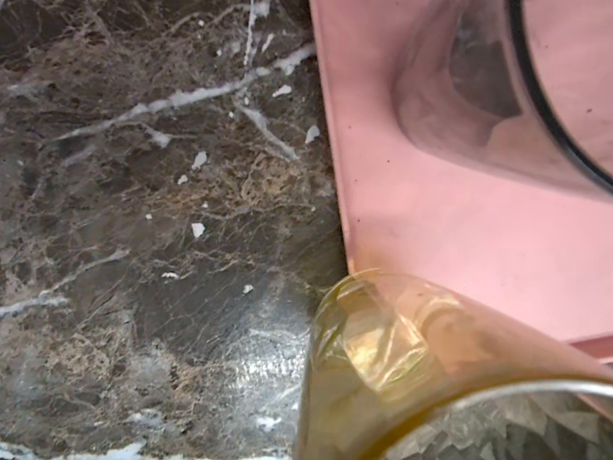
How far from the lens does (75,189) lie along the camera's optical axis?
223 mm

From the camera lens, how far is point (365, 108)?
0.224 m

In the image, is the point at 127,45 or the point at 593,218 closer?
the point at 127,45

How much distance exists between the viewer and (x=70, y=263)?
227 millimetres

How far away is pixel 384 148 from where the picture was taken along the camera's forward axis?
22.7cm

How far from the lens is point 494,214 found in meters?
0.234

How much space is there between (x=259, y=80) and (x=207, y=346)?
0.405 feet

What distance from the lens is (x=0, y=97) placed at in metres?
0.216

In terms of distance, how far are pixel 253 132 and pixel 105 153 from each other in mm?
70

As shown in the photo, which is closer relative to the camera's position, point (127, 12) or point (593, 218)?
point (127, 12)

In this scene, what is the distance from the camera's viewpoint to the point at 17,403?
0.233 metres

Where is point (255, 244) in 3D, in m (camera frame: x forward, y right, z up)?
(0.232, -0.025, -0.007)

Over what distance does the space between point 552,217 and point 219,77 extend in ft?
0.565

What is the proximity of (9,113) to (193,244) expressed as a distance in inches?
3.94

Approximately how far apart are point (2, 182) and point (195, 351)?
0.387ft

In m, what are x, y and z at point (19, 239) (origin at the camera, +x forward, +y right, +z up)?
(0.224, -0.138, -0.004)

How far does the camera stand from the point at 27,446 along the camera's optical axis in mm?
236

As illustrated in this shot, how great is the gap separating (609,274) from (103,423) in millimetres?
266

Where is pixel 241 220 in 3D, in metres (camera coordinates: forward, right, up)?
(0.230, -0.032, 0.004)

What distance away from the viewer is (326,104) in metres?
0.216
